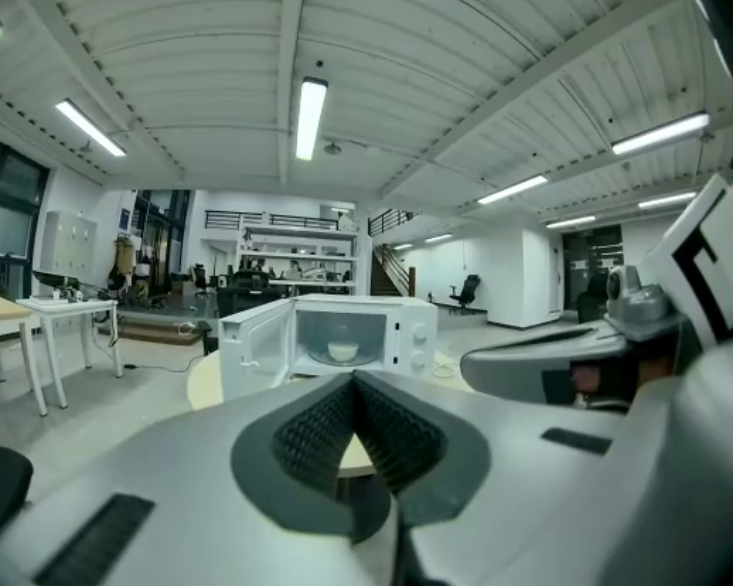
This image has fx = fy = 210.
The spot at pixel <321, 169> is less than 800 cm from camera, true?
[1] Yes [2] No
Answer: 1
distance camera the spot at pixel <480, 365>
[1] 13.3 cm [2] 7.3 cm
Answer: 1
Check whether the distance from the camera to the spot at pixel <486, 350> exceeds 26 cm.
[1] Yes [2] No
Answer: 2
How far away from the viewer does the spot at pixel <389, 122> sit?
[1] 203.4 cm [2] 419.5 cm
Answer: 1
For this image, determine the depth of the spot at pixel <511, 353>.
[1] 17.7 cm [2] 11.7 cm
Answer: 2
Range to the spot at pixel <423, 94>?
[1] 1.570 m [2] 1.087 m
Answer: 1
